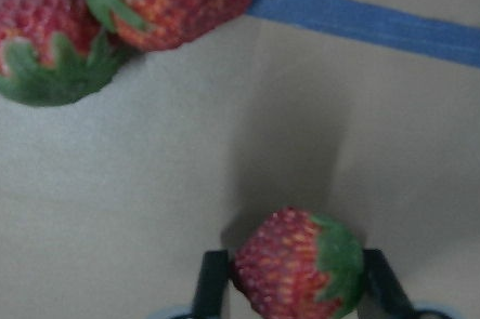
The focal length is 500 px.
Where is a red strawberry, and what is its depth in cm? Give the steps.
Location: (299, 266)
Edge pixels: (256, 229), (348, 313)
Span in pixels = √((348 − 256)² + (313 − 229)²) = 125 px
Physical span ≈ 3.4 cm
Distance = focal length × physical span ÷ span in pixels = 500 × 3.4 ÷ 125 = 13.6 cm
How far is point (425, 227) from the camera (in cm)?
14.9
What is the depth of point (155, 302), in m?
0.164
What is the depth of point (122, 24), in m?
0.106
